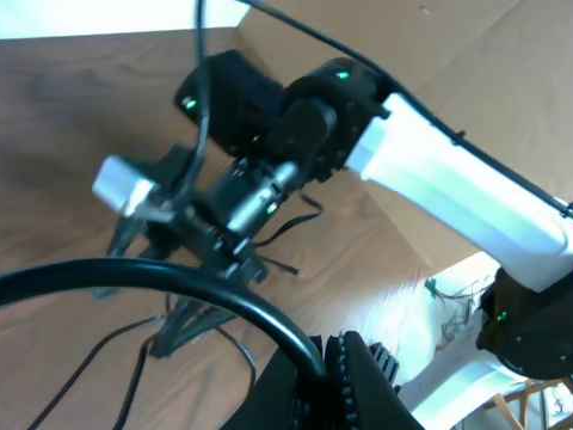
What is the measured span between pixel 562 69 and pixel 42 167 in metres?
0.884

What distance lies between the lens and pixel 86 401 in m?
0.426

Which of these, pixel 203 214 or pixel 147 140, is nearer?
pixel 203 214

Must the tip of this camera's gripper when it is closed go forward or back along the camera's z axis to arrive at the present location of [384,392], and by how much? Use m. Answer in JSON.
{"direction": "back", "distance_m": 0.032}

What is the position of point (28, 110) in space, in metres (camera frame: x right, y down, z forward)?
(-0.343, -0.139, 0.549)

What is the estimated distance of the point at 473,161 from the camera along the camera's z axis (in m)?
0.276

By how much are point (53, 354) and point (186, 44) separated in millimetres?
647

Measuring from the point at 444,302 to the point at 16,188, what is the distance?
107.00 inches

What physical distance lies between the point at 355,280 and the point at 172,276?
2.465 feet

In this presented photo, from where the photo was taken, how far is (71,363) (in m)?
0.436

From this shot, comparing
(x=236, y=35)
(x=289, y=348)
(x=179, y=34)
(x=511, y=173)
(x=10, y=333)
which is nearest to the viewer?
(x=289, y=348)

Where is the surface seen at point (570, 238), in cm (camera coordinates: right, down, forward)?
(20.9, 1.7, 26.5)

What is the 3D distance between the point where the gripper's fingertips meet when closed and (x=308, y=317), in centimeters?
59.1

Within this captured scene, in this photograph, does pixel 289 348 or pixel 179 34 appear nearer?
pixel 289 348

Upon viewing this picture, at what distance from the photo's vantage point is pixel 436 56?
2.608 ft

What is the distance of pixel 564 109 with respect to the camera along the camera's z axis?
71.5 cm

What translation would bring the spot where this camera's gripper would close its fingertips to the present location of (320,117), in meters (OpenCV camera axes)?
(0.016, -0.101, 0.172)

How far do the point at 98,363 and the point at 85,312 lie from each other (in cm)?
6.1

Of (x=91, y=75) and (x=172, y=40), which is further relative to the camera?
(x=172, y=40)

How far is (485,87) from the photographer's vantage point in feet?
2.528

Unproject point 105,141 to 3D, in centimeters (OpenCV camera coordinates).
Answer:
(-26.5, -10.8, 59.9)

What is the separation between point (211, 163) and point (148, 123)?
0.120 meters

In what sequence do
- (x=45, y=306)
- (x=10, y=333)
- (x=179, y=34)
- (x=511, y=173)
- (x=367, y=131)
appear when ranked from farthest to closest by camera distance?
(x=179, y=34), (x=45, y=306), (x=10, y=333), (x=511, y=173), (x=367, y=131)

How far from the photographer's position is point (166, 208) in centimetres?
26.0

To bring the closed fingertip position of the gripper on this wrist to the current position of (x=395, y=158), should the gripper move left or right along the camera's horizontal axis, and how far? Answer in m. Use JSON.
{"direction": "right", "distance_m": 0.071}

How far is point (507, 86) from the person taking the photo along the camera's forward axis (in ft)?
2.458

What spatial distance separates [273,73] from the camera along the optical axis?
3.278 feet
